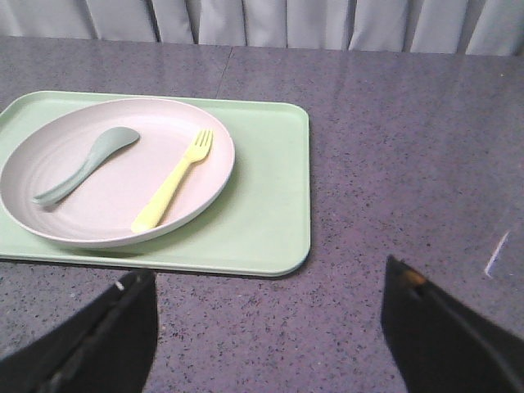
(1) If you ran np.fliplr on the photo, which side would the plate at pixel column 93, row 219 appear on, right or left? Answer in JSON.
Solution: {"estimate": "right"}
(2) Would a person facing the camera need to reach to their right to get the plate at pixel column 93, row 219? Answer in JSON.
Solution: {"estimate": "yes"}
